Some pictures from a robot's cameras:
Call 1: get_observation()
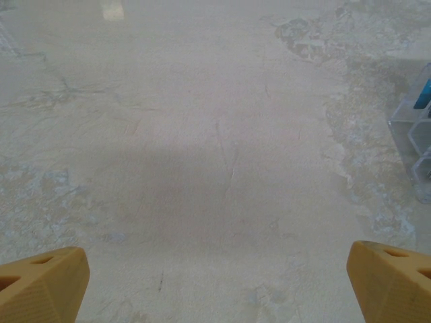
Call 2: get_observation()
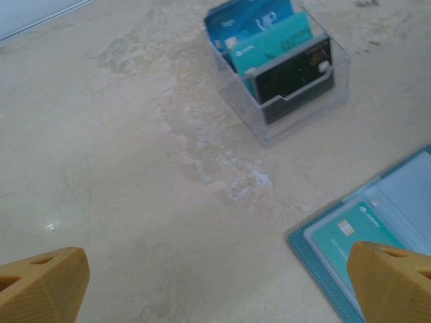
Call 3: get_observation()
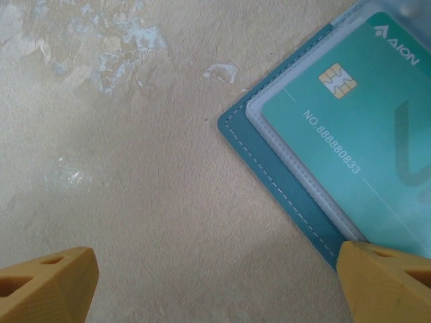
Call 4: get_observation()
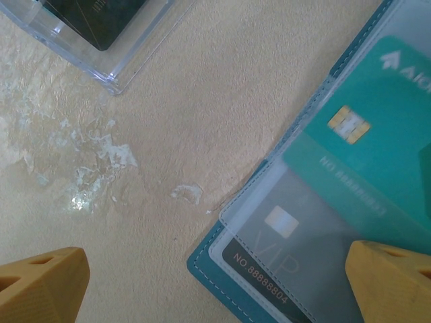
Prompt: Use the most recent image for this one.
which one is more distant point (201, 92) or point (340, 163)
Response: Point (201, 92)

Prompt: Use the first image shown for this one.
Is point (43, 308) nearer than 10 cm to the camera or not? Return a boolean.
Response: True

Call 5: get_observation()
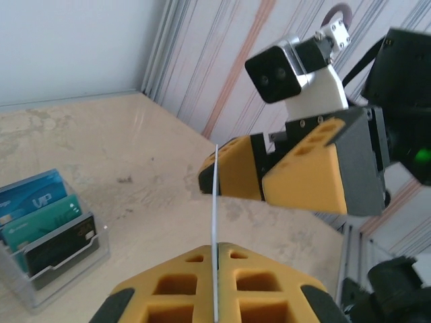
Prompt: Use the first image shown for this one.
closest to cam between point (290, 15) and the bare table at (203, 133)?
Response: The bare table at (203, 133)

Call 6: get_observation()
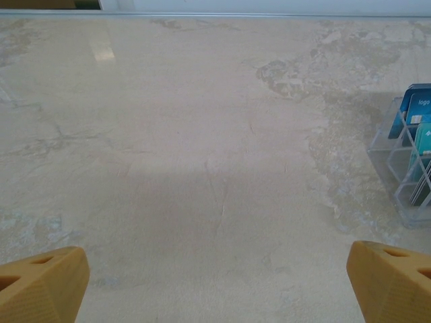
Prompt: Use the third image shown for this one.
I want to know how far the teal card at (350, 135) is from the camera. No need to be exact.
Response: About 9 cm

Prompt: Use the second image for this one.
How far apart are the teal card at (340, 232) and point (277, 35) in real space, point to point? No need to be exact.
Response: About 19 cm

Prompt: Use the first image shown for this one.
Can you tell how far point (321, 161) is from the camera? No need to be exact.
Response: About 26 cm

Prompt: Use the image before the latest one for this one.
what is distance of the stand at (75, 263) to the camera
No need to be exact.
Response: About 33 cm

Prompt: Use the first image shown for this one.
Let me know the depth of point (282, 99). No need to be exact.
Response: About 30 cm

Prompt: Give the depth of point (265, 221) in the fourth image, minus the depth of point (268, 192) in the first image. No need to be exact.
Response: -14 cm

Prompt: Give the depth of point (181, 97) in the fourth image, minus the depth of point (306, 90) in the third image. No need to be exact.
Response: 3 cm

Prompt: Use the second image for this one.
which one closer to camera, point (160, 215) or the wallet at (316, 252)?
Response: The wallet at (316, 252)

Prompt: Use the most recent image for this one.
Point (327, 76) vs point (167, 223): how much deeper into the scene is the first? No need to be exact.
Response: About 13 cm

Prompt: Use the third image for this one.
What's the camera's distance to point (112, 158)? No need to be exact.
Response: About 13 cm

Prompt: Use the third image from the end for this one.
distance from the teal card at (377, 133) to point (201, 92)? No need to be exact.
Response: About 8 cm

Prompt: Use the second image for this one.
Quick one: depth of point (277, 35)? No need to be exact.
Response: About 25 cm

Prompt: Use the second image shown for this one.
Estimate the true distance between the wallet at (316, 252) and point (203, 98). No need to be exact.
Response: About 19 cm

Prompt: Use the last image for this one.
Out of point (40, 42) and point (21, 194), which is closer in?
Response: Point (21, 194)

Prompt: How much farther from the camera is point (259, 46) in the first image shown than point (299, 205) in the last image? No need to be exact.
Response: 6 cm

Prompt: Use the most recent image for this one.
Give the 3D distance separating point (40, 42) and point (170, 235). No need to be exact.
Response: About 36 cm

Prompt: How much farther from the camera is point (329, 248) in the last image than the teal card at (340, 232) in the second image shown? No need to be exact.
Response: 3 cm

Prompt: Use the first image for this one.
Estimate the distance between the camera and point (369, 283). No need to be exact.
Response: About 8 cm

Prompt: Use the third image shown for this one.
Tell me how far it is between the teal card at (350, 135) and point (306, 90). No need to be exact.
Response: About 2 cm

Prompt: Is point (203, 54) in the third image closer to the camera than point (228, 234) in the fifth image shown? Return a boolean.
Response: True

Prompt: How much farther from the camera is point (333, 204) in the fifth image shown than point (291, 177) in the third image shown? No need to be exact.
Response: 3 cm

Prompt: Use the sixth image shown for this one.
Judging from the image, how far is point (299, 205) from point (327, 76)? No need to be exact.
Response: About 22 cm

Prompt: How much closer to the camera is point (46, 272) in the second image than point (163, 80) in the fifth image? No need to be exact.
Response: 78 cm

